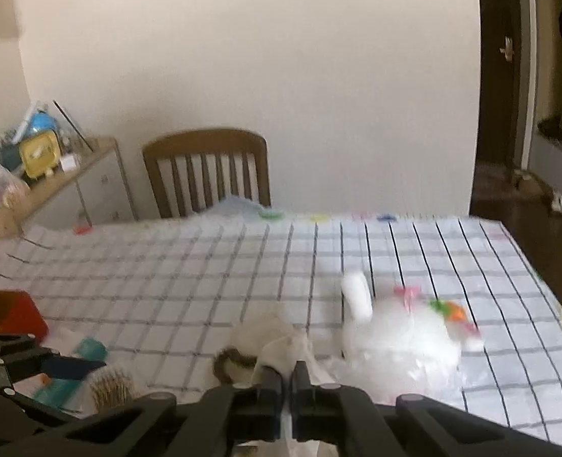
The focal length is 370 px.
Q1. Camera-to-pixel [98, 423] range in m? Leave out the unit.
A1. 0.07

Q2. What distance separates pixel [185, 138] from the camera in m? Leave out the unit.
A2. 1.17

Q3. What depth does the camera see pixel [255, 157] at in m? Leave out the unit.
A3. 1.11

